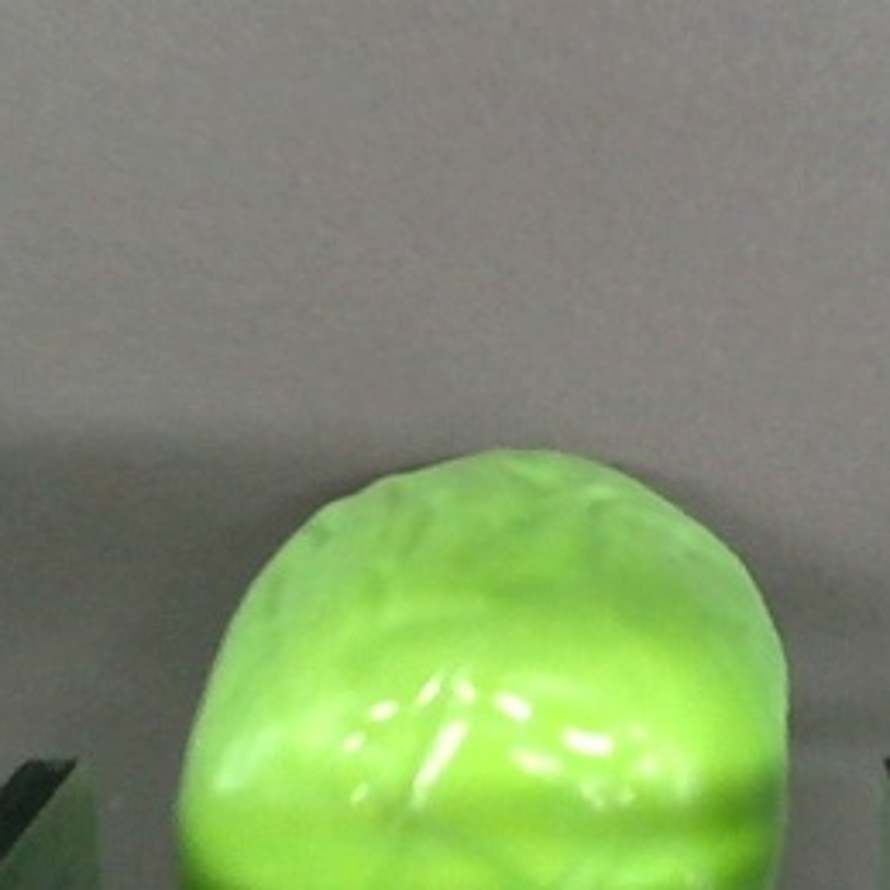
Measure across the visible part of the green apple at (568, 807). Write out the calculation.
Actual size ≈ 6.2 cm
Edges: (198, 722), (777, 855)
Size in pixels = √((777 − 198)² + (855 − 722)²) = 594 px
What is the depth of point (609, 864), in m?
0.126
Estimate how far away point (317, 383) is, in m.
0.191
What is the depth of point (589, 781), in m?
0.125
